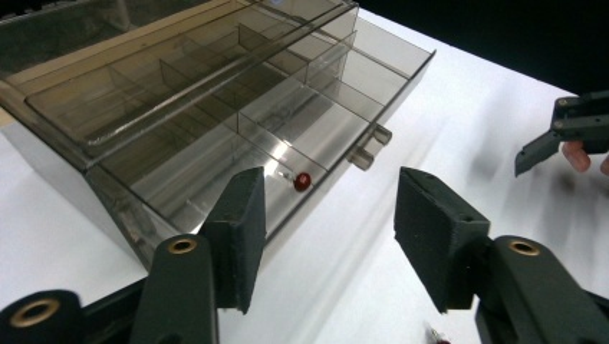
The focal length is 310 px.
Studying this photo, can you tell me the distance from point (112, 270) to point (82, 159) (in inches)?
4.21

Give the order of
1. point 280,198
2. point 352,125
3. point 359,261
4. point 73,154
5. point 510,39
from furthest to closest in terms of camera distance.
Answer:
point 510,39, point 352,125, point 280,198, point 359,261, point 73,154

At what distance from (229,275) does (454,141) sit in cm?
30.5

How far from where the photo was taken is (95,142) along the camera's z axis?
13.0 centimetres

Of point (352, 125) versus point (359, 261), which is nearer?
point (359, 261)

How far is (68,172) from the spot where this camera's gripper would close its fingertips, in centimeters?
11.8

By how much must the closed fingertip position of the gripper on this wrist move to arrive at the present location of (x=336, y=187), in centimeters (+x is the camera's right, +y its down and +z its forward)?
(1.8, 0.7, 15.1)

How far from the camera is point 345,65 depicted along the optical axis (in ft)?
0.911

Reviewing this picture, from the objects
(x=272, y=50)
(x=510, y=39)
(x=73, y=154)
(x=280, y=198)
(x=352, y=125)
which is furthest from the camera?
(x=510, y=39)

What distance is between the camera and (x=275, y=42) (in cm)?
19.8

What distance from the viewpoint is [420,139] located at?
12.31 inches

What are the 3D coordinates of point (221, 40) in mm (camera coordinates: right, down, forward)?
(-60, -98, 231)

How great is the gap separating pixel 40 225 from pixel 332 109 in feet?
0.854

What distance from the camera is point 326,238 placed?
232 millimetres

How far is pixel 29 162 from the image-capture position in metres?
0.225

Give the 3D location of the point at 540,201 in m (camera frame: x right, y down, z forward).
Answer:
(0.216, 0.027, 0.281)

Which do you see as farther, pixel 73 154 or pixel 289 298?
pixel 289 298

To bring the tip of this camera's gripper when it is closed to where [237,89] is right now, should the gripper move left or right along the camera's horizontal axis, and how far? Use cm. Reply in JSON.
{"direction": "left", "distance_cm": 4.8}

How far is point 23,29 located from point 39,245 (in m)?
0.136

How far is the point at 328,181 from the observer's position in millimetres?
148

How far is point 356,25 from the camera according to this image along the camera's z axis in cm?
25.5

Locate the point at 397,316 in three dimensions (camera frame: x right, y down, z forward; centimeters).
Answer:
(6.2, 9.5, 20.2)

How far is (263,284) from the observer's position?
0.205m

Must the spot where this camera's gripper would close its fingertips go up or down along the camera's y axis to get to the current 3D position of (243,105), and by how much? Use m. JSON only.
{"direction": "up", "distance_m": 0.046}

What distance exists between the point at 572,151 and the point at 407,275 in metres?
0.175

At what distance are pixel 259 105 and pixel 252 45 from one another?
74mm

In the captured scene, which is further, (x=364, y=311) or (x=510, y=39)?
(x=510, y=39)
